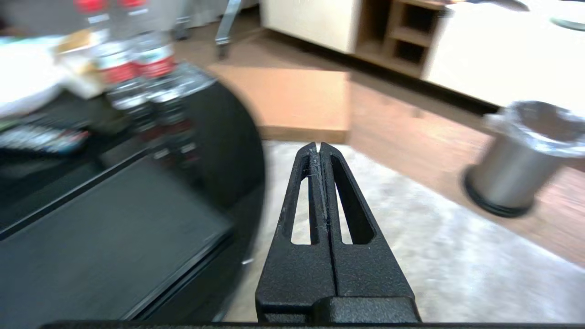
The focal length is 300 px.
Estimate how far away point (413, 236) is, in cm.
91.4
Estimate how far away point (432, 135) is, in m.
1.25
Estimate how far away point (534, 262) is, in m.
0.85
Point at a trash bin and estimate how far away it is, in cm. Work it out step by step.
Pixel: (517, 174)
Opposite edges: (504, 216), (548, 103)
Apparent size = √((548 − 504)² + (216 − 103)²) = 121 px
Actual size ≈ 36.1 cm
Distance from the camera = focal length × actual size ÷ apparent size = 300 × 36.1 ÷ 121 = 89.5 cm
